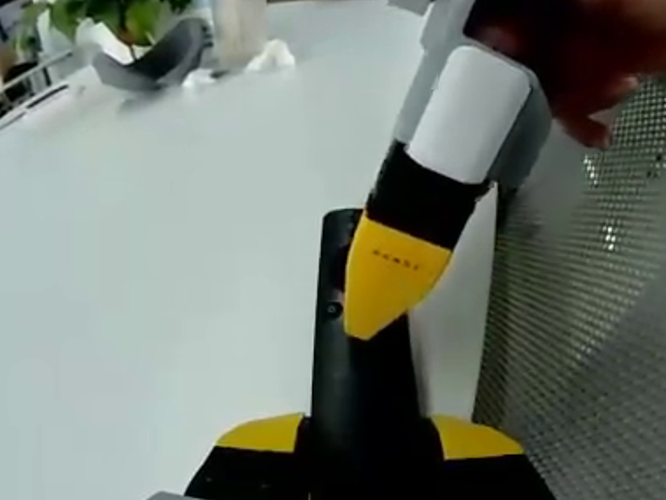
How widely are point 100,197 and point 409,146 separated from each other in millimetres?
278

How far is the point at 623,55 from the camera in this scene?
0.063m

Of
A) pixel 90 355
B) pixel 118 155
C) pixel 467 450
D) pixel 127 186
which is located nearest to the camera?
pixel 467 450

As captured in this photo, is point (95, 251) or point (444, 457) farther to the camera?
point (95, 251)

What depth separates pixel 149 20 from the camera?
41.3cm

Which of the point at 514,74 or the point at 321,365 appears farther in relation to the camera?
the point at 321,365

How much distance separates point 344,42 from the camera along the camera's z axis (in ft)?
1.800

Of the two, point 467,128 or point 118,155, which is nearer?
point 467,128

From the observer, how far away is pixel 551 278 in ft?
0.506

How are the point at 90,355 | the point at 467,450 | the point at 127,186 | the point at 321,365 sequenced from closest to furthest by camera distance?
the point at 467,450 → the point at 321,365 → the point at 90,355 → the point at 127,186

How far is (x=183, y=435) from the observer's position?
0.126 m

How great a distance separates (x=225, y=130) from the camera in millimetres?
319

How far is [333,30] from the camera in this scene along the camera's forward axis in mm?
631

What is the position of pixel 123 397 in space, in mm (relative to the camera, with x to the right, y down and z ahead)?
(-96, 66, 139)

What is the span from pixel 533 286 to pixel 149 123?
396 millimetres

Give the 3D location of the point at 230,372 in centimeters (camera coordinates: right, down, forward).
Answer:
(-4.4, 5.2, 14.7)

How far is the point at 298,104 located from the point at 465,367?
0.299 m

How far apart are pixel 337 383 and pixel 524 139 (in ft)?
0.309

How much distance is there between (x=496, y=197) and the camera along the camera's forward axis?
0.219 m

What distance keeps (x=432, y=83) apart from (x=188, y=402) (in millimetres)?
144

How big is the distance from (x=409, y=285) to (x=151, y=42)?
1.846 feet

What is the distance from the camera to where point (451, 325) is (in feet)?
0.507

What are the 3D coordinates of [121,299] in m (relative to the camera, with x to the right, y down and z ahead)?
(-0.118, 0.028, 0.181)
